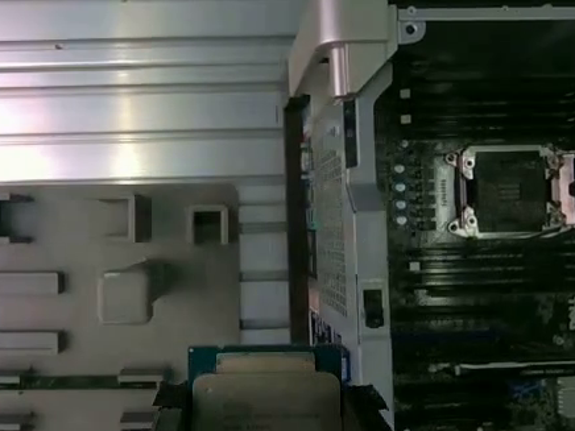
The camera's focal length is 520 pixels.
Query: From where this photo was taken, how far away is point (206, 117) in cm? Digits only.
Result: 43.1
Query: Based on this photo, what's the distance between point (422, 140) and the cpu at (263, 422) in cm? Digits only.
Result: 33.3
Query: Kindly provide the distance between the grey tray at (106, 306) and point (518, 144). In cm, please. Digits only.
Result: 34.8
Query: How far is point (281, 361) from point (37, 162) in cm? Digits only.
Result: 34.4
